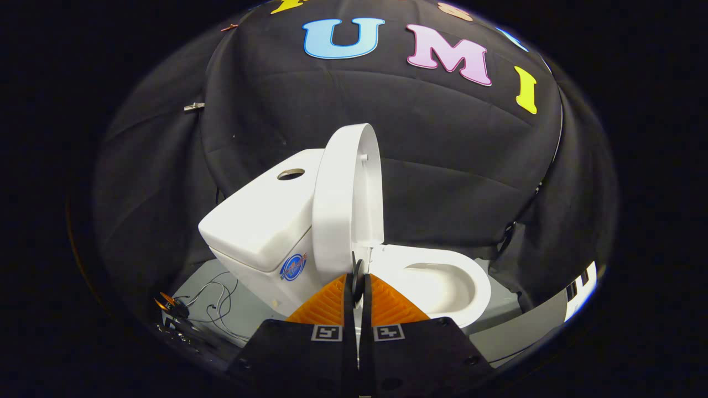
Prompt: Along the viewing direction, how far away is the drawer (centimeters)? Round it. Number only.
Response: No drawer in view.

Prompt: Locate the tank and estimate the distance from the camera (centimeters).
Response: (260, 221), 18 cm

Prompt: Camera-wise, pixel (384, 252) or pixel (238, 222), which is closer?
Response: pixel (238, 222)

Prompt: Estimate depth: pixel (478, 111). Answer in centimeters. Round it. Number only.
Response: 54

